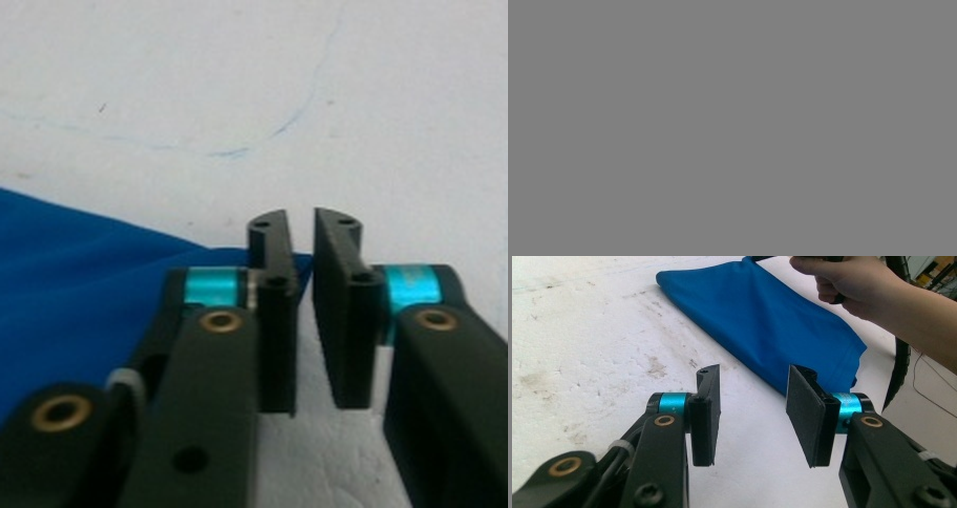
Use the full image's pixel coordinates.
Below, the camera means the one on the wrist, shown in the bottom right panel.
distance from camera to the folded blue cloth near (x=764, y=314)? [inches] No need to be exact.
That's 11 in.
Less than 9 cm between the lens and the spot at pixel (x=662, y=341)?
no
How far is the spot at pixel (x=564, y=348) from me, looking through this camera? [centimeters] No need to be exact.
Approximately 16 cm.
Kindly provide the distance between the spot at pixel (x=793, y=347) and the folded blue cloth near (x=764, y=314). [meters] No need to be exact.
I get 0.05 m.
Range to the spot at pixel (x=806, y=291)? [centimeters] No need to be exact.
Roughly 39 cm from the viewpoint.
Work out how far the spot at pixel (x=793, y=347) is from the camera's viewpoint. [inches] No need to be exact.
It's about 10 in away.
